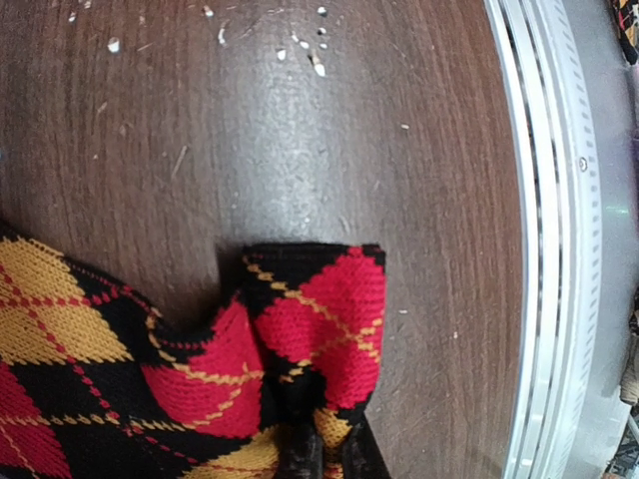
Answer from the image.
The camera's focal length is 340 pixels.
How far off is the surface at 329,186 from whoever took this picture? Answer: The camera is 98 mm from the surface at 329,186.
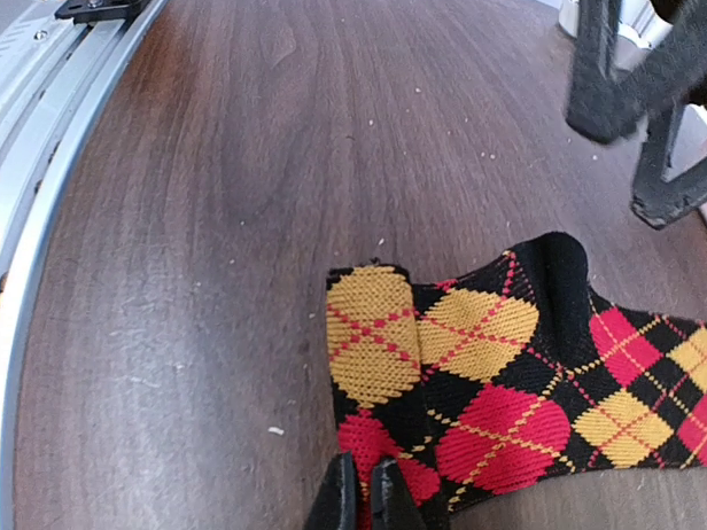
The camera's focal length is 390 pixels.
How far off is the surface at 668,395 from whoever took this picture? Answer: The camera is 125 mm from the surface at 668,395.
